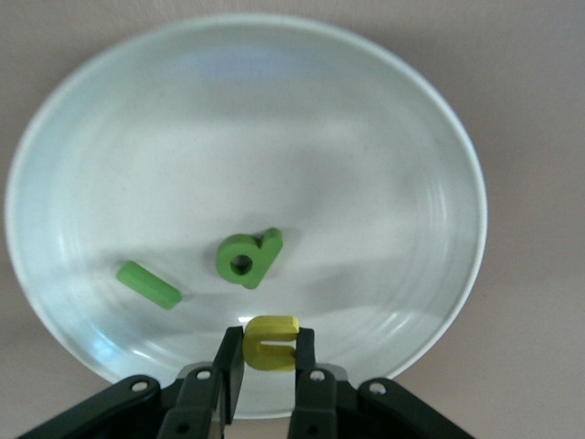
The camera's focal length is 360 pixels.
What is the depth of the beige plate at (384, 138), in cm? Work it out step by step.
Actual size ≈ 18.6 cm
Opposite edges: (5, 199), (486, 199)
Size in pixels = 486 − 5 = 481 px
Depth = focal length × actual size ÷ size in pixels = 360 × 18.6 ÷ 481 = 13.9 cm
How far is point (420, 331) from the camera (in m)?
0.18
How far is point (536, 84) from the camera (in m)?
0.15
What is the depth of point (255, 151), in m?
0.15
